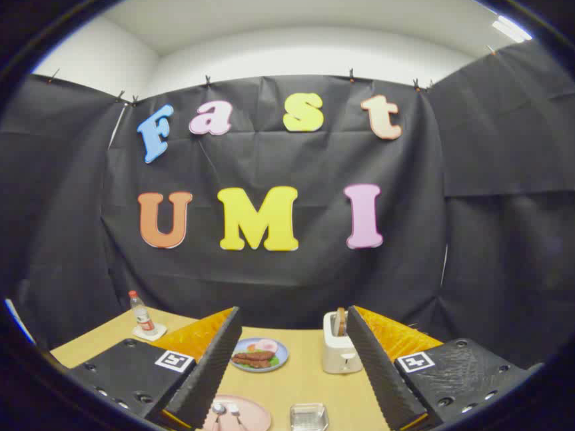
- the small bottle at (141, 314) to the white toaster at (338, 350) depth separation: 5 inches.
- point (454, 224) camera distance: 26 inches.
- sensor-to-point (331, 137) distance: 30 inches.
